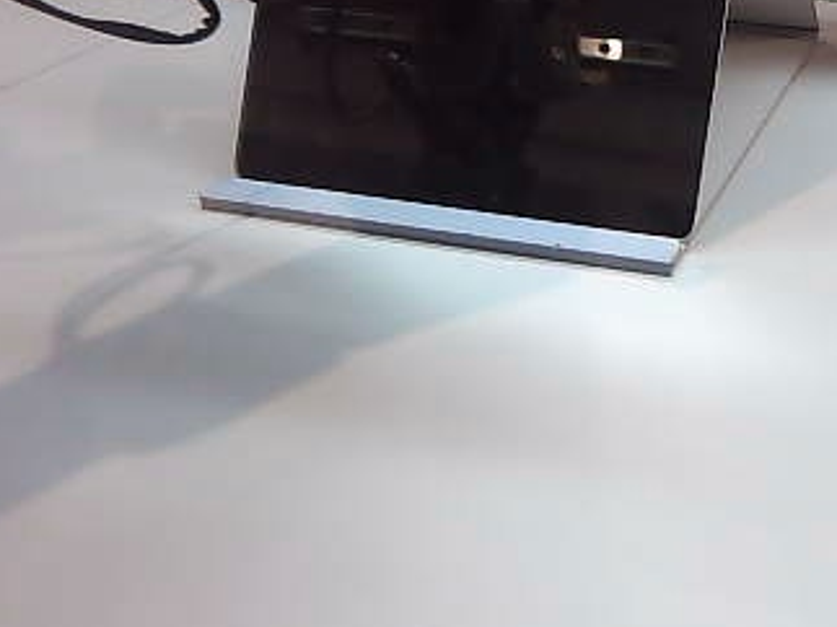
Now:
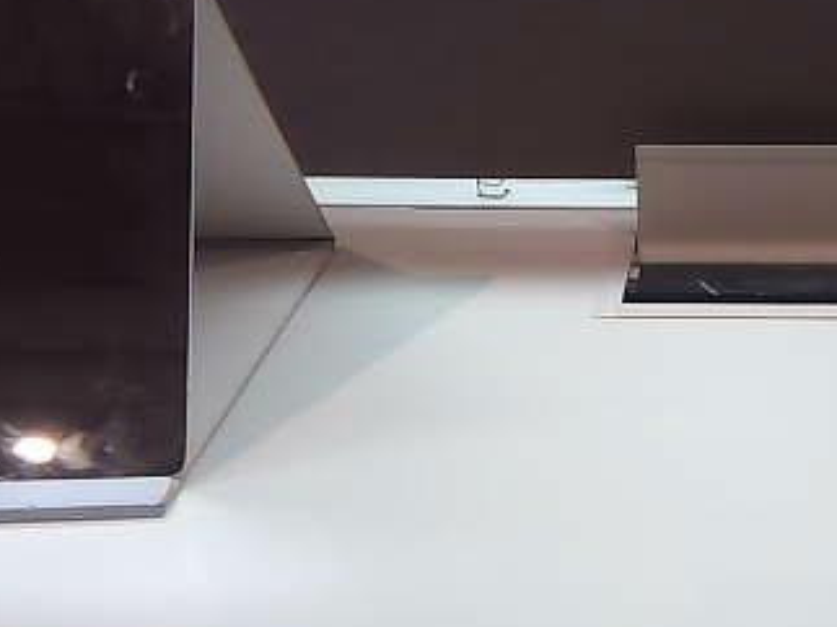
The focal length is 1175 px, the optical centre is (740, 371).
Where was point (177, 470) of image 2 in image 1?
[685, 234]
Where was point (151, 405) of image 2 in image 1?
[670, 167]
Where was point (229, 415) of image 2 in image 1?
[726, 190]
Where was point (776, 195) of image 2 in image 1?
out of view
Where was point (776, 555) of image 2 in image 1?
out of view
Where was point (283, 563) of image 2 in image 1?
[784, 339]
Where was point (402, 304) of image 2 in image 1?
out of view
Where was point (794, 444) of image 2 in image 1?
out of view
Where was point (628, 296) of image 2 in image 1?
out of view
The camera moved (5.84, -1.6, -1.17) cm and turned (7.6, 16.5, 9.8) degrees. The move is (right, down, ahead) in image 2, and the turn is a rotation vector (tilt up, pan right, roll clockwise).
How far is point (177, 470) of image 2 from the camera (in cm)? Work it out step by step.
Same point in image 1: (685, 234)
Lens distortion: small
Without the rotation = (685, 234) rotated by (-7.6, -16.5, -9.8) degrees = (323, 429)
Shift in x = 323 − 177 = 146 px
Pixels from centre = 323 − 740 = -417 px
Depth = (focal length × move right − pixels from centre × move ahead) ÷ shift = (1175 × 5.84 − (-417) × (-1.17)) ÷ 146 = (6862 − 487.89) ÷ 146 = 6374.11 ÷ 146 = 43.7 cm
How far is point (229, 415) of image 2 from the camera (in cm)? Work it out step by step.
Same point in image 1: (726, 190)
Lens distortion: small
Without the rotation = (726, 190) rotated by (-7.6, -16.5, -9.8) degrees = (361, 378)
Shift in x = 361 − 229 = 132 px
Pixels from centre = 361 − 740 = -379 px
Depth = (focal length × move right − pixels from centre × move ahead) ÷ shift = (1175 × 5.84 − (-379) × (-1.17)) ÷ 132 = (6862 − 443.43) ÷ 132 = 6418.57 ÷ 132 = 48.6 cm
